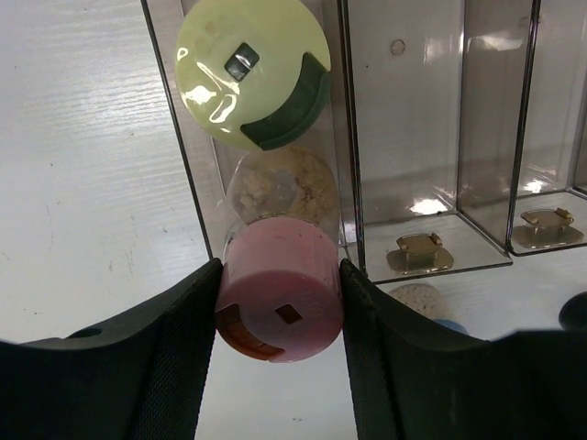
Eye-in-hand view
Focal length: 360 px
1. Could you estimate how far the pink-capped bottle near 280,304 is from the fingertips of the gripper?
3.2 cm.
